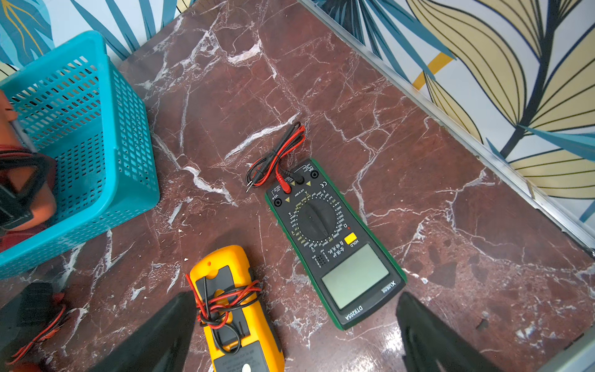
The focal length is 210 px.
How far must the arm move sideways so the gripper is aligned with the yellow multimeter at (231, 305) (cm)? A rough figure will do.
Left by 7cm.
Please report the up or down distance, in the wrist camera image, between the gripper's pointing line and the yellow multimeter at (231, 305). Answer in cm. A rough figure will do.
Down by 12cm.
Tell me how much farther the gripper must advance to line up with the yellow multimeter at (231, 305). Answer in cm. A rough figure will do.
8cm.
